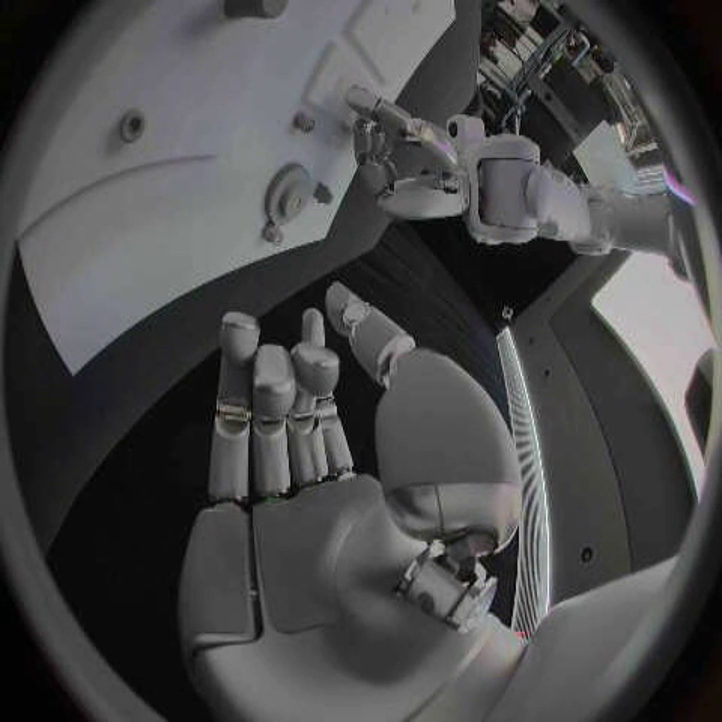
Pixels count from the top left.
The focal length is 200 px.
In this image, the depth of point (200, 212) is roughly 11.9 cm.
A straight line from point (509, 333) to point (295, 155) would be 293.4 cm long.
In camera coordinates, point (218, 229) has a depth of 14.7 cm.
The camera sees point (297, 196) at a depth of 18.4 cm.
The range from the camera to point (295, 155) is 16.2 cm.
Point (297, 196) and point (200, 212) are 10.2 cm apart.
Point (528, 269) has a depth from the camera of 190.8 cm.
